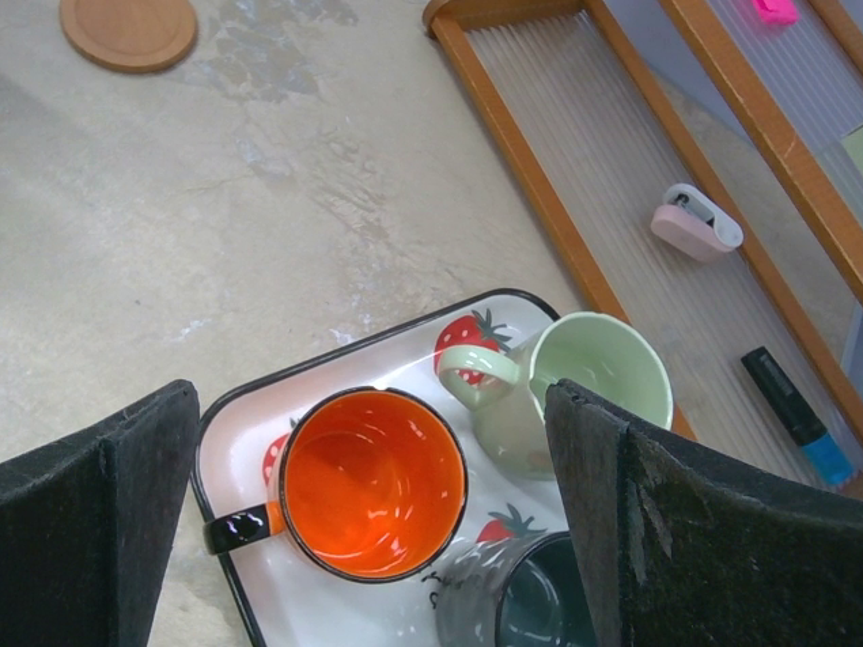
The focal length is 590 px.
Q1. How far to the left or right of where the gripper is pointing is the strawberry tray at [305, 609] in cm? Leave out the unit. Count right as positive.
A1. -3.8

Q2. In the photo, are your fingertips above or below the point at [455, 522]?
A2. above

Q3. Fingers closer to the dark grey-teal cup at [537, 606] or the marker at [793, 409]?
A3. dark grey-teal cup

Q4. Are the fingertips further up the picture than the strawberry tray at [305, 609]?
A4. yes

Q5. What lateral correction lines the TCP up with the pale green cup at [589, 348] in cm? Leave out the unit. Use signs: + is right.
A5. +12.4

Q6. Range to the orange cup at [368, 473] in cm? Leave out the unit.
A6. 34.0

